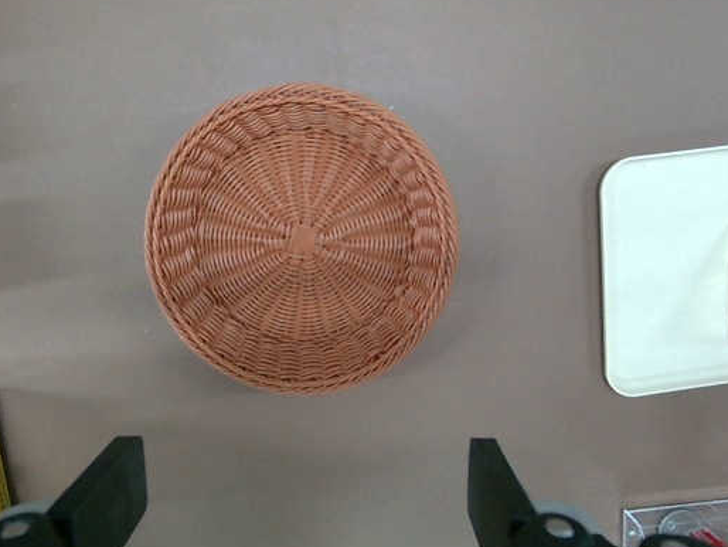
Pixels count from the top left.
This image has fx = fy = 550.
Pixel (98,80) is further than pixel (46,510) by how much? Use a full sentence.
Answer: How much farther pixel (98,80) is than pixel (46,510) from the camera: 41.3 cm.
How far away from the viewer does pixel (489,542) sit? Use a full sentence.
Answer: Pixel (489,542) lies at roughly 12.5 cm from the camera.
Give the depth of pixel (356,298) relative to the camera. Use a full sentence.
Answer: The camera is separated from pixel (356,298) by 57.2 cm.
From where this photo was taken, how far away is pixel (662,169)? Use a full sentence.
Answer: The camera is separated from pixel (662,169) by 57.9 cm.
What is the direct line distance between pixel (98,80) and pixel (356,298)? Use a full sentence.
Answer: The segment joining pixel (98,80) and pixel (356,298) has a length of 33.2 cm.
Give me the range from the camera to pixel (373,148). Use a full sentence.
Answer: The camera is separated from pixel (373,148) by 53.2 cm.
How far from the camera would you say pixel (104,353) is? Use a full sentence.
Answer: The distance from the camera to pixel (104,353) is 57.9 cm.
